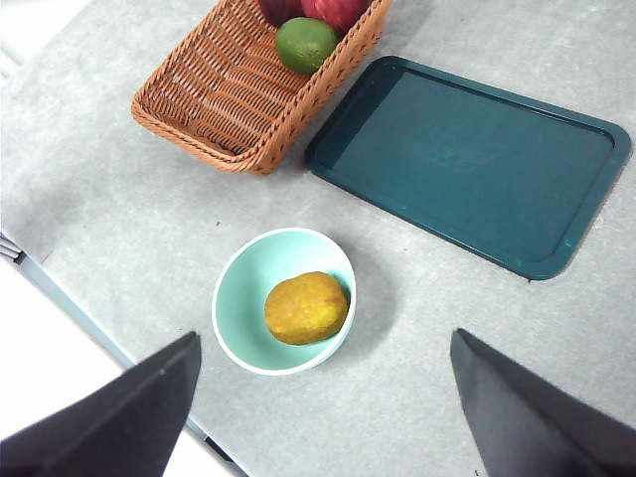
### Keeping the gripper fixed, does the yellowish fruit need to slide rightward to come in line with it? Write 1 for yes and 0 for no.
1

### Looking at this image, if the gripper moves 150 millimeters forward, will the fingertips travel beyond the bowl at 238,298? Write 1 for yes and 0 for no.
0

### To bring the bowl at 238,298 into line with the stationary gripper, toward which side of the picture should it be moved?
right

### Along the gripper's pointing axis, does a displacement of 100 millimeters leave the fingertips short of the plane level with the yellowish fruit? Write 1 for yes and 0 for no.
1

